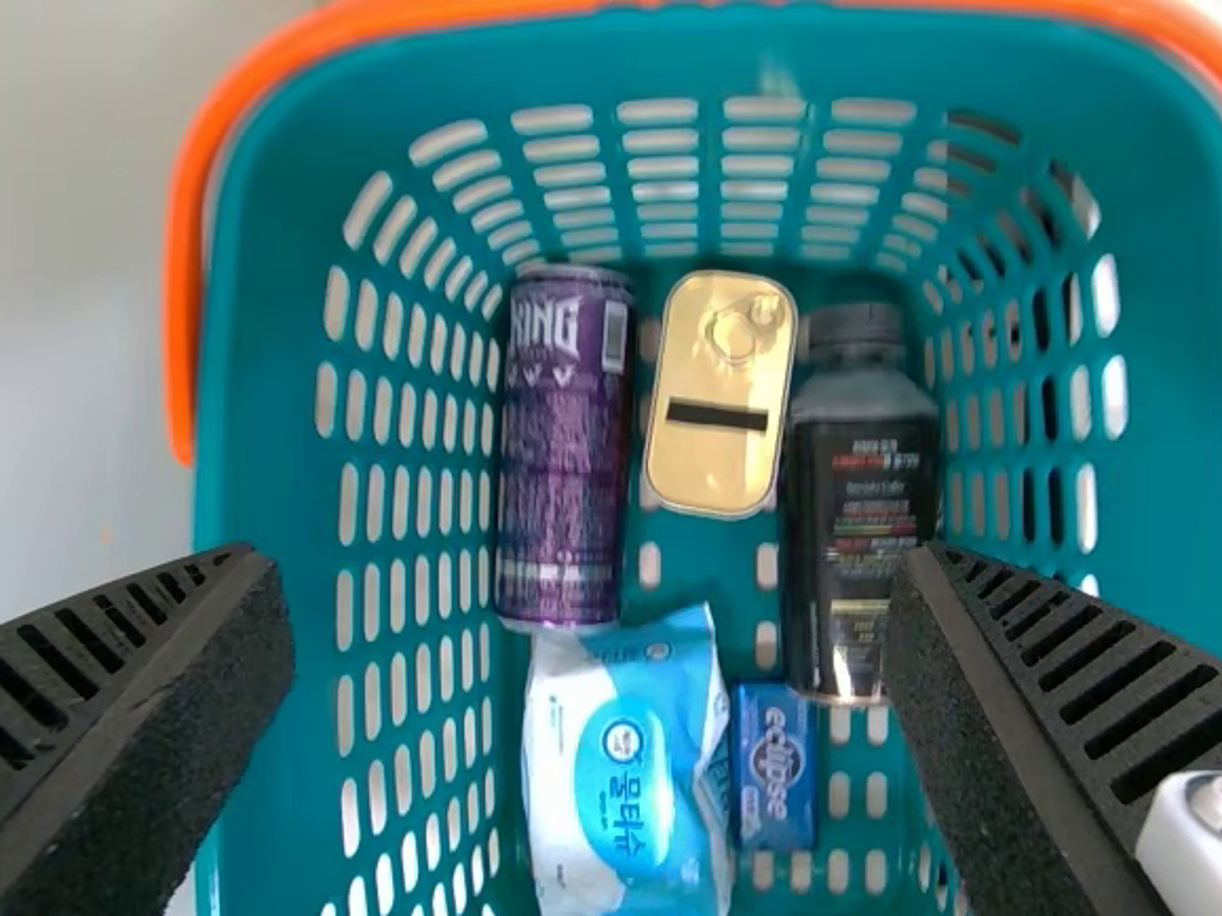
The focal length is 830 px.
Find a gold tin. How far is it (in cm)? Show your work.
Pixel: (720, 395)
Edges: (703, 516), (736, 274)
Size in the image = √((736 - 703)² + (516 - 274)²) = 244 px
Real size ≈ 10.4 cm
Depth = focal length × real size / size in the image = 830 × 10.4 / 244 = 35.4 cm
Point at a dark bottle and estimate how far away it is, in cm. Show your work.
Pixel: (860, 507)
Edges: (858, 302), (858, 705)
Size in the image = 705 - 302 = 403 px
Real size ≈ 16.5 cm
Depth = focal length × real size / size in the image = 830 × 16.5 / 403 = 34.0 cm
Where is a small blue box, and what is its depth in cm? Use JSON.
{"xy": [773, 765], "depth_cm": 37.3}
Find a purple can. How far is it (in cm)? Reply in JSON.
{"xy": [562, 444], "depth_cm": 34.5}
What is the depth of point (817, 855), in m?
0.395
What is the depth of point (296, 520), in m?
0.236
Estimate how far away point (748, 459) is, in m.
0.348
